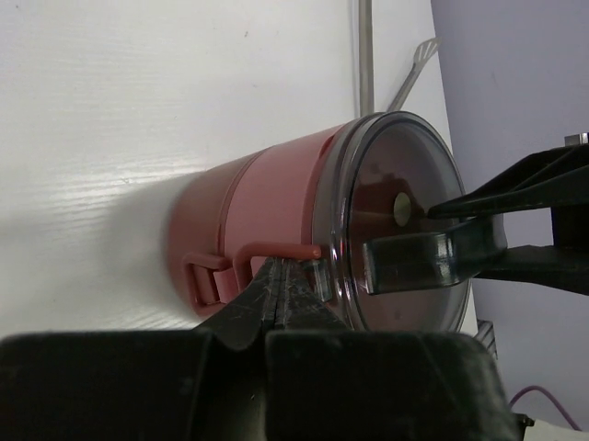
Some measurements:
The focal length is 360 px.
The additional distance from the camera to the surface at [451, 112], beyond the surface at [248, 102], is 14.5 in.
The scene depth at the surface at [208, 53] is 12.3 in.
The picture puts the surface at [37, 88] at a depth of 8.8 in.
In camera coordinates, the surface at [418, 138] has a depth of 8.0 in.
